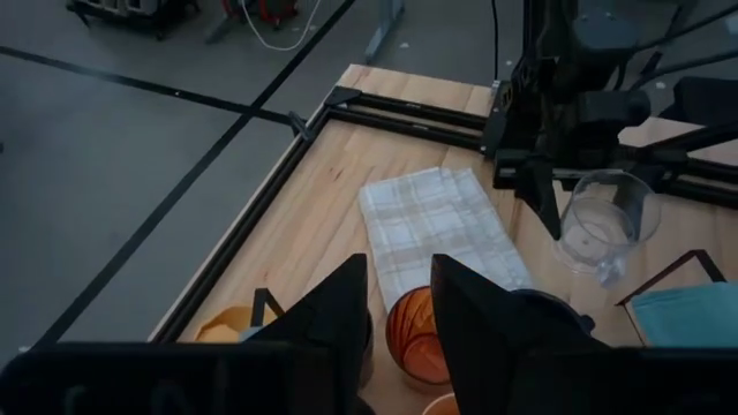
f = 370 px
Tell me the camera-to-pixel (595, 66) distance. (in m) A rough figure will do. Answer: about 0.4 m
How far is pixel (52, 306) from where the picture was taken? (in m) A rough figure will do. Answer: about 1.5 m
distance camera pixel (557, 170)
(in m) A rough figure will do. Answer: about 0.4 m
